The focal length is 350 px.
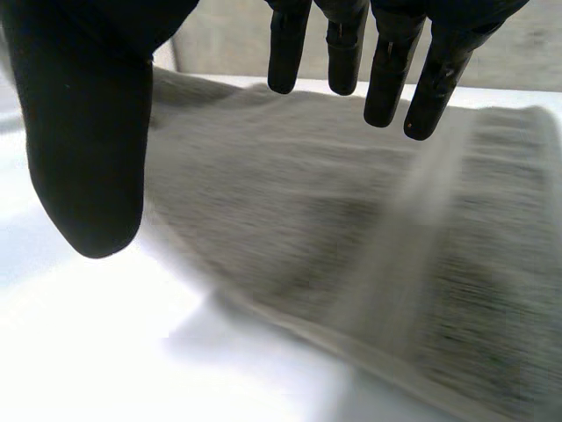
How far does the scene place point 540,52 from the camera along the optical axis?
504mm

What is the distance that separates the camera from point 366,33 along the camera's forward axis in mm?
623

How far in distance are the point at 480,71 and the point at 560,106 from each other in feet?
0.469

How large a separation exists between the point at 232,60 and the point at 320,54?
0.770 feet

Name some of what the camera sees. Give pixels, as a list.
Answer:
- towel (369,255)

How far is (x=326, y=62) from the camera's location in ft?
2.267

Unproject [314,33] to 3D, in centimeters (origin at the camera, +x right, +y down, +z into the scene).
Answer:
(7.3, -34.3, 67.9)

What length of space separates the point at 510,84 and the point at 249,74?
52.1 cm

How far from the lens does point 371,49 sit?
0.632 metres

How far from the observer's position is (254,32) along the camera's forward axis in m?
0.754

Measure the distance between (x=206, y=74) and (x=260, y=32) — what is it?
19.7 cm

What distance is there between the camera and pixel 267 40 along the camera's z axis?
74.4 cm

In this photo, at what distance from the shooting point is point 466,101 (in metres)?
0.502

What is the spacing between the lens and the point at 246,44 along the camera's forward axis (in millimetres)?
777

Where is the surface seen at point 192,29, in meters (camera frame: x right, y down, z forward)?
(-0.209, -0.439, 0.845)
